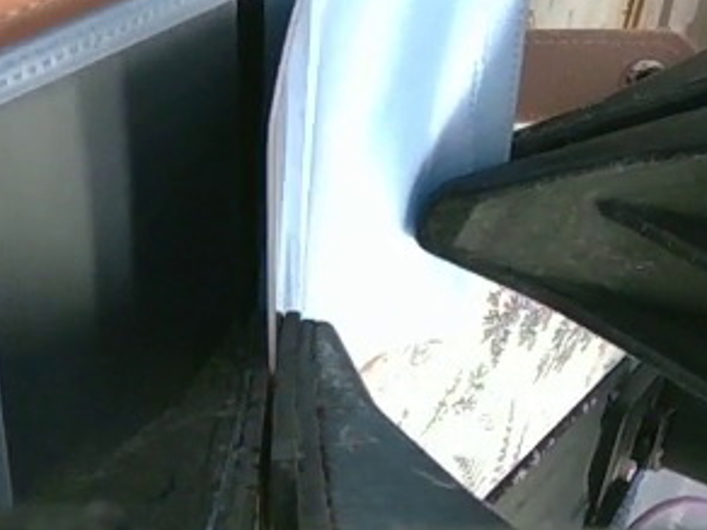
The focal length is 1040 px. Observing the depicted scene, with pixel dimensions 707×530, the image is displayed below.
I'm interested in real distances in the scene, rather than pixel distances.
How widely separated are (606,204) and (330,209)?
0.052 metres

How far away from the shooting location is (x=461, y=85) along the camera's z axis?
0.194 metres

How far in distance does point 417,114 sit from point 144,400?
81 mm

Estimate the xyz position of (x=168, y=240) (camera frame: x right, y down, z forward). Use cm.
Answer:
(-2.3, -0.3, 13.0)

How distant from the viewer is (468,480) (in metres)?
0.331

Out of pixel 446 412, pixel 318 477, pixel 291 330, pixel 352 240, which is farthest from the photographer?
pixel 446 412

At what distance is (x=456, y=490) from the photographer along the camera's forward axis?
0.284ft

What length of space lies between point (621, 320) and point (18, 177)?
0.135m

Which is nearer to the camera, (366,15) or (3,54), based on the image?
(3,54)

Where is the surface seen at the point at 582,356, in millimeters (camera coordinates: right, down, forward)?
(88, 35, 410)

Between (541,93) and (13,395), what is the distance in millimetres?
153

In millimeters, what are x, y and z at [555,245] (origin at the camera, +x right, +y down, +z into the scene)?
(38, -4, 200)

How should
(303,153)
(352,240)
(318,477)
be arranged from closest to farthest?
(318,477)
(303,153)
(352,240)

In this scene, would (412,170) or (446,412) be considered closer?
(412,170)

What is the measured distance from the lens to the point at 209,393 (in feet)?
0.357

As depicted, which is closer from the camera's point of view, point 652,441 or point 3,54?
point 3,54

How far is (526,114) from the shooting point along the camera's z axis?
9.11 inches

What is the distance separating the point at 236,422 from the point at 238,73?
5.4 cm

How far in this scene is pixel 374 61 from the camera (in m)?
0.175

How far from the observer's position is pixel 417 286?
21.3 centimetres

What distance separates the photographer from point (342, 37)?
0.546ft

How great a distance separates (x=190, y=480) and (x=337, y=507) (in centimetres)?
1.3

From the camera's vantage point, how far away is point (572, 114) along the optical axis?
0.207 meters
